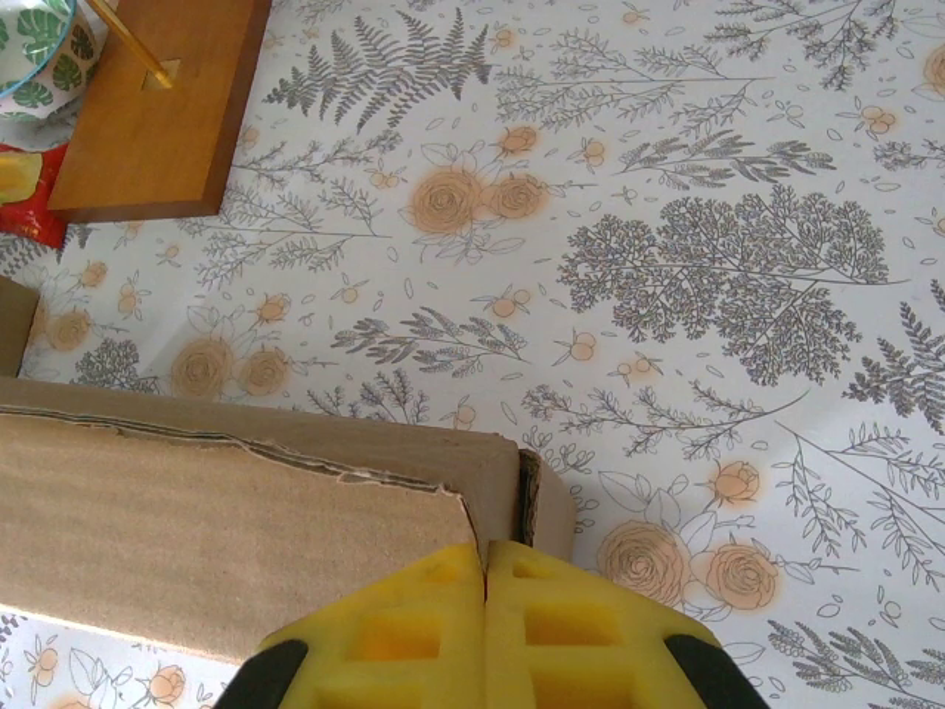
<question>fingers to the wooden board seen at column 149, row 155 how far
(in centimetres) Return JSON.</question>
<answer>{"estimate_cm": 39.0}</answer>
